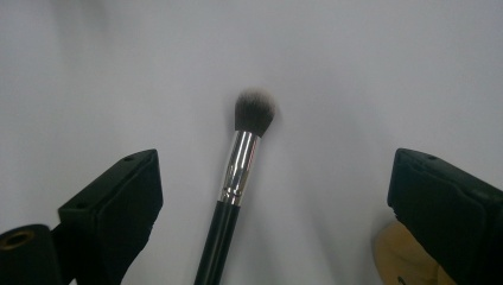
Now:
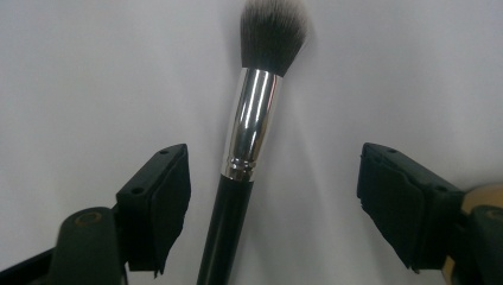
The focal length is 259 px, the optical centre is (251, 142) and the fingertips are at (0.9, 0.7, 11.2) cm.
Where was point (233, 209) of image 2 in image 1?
[224, 226]
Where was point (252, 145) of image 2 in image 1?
[239, 179]
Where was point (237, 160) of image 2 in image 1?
[229, 190]
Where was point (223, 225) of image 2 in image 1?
[217, 238]
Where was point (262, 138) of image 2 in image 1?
[247, 175]
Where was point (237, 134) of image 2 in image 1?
[230, 172]
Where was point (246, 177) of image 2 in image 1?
[235, 202]
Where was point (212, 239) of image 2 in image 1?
[208, 251]
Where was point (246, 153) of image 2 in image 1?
[235, 185]
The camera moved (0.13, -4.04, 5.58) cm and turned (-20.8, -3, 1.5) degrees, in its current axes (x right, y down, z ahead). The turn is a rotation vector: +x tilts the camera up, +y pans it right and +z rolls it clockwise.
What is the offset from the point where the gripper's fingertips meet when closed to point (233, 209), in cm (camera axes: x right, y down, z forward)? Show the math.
Match in image 1: (224, 226)
Lens distortion: small
Without the rotation = (224, 226) rotated by (20.8, 3, -1.5) degrees = (240, 130)
Disparity in y = 130 - 209 = -79 px
Pixels from centre = 130 - 142 = -12 px
Depth = (focal length · move down - pixels from centre · move ahead) / disparity = (259 · (-4.04) - (-12) · 5.58) / (-79) = (-1046.36 - (-66.96)) / (-79) = -979.4 / (-79) = 12.4 cm
Right of the camera = (x - centre x) · depth / focal length = (233 - 251) · 12.4 / 259 = -0.9 cm
Down from the camera = (y - centre y) · depth / focal length = (209 - 142) · 12.4 / 259 = 3.2 cm
From the fingertips = (right, down, depth) - fingertips = (-0.9, 3.2, 12.4) - (0.9, 0.7, 11.2) = (-1.8, 2.5, 1.2) cm
Between the fingers? no
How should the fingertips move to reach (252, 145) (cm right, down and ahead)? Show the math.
Match in image 1: (239, 179)
Lens distortion: small
Without the rotation = (239, 179) rotated by (20.8, 3, -1.5) degrees = (252, 84)
Disparity in y = 84 - 145 = -61 px
Pixels from centre = 84 - 142 = -58 px
Depth = (focal length · move down - pixels from centre · move ahead) / disparity = (259 · (-4.04) - (-58) · 5.58) / (-61) = (-1046.36 - (-323.64)) / (-61) = -722.72 / (-61) = 11.8 cm
Right of the camera = (x - centre x) · depth / focal length = (252 - 251) · 11.8 / 259 = 0.0 cm
Down from the camera = (y - centre y) · depth / focal length = (145 - 142) · 11.8 / 259 = 0.1 cm
From the fingertips = (right, down, depth) - fingertips = (0.0, 0.1, 11.8) - (0.9, 0.7, 11.2) = (-0.9, -0.6, 0.6) cm
Between the fingers? maybe
